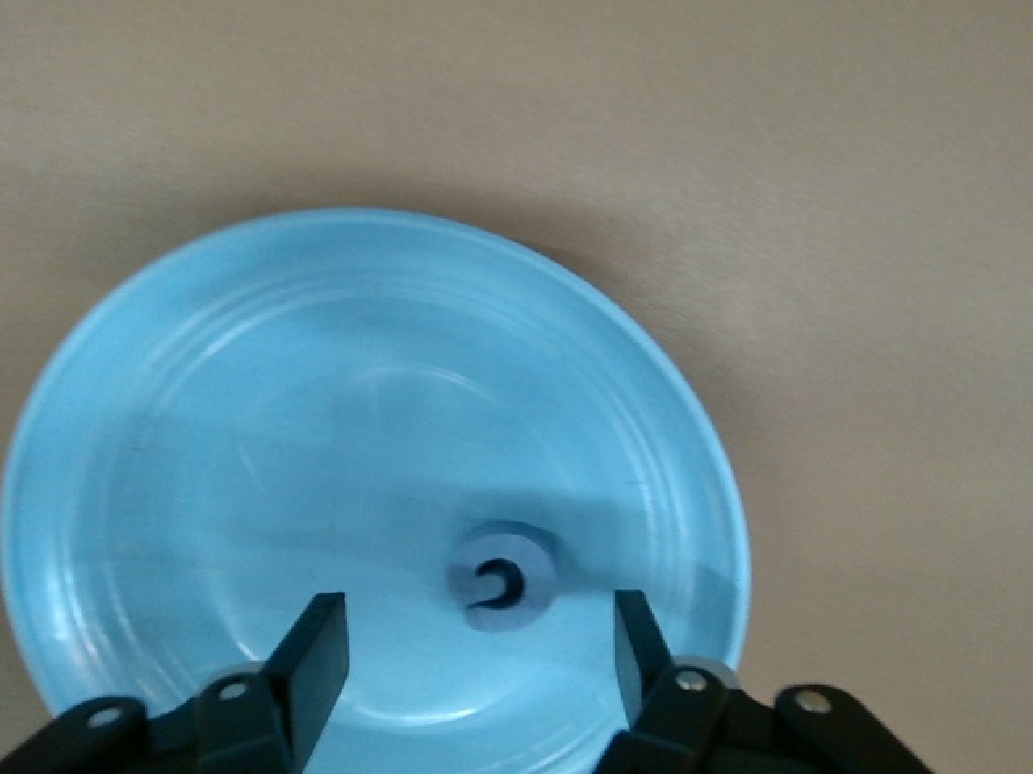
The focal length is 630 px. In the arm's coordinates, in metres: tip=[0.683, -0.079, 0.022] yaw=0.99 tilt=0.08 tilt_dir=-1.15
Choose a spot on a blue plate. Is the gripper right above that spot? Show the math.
Blue plate: at (328, 399)
Going straight down, the gripper lands at: (484, 588)
Error right in the picture ≈ -0.043 m
Error up in the picture ≈ 0.054 m
Picture right, in the arm's axes = (cos(yaw), sin(yaw)) = (cos(0.99), sin(0.99)) = (0.549, 0.836)
Picture up, in the arm's axes = (-sin(yaw), cos(yaw)) = (-0.836, 0.549)
Move = error right × picture right + error up × picture up = -0.043 × (0.549, 0.836) + 0.054 × (-0.836, 0.549) = (-0.069, -0.006) m
Target = tip + move = (0.683, -0.079) + (-0.069, -0.006) = (0.614, -0.085) m
Distance to move = √((-0.069)² + (-0.006)²) = 0.069 m
Lined up (within 0.02 m)? 0.069 ≥ 0.02, so no
